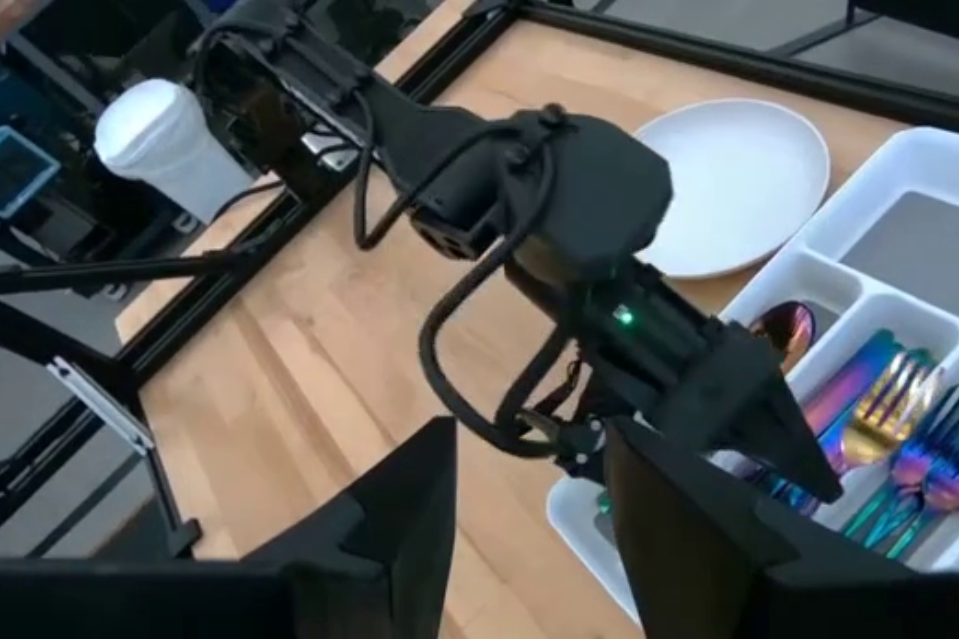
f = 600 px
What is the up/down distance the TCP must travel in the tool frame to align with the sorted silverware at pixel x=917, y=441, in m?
down: 0.125 metres

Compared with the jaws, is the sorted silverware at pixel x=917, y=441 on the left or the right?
right

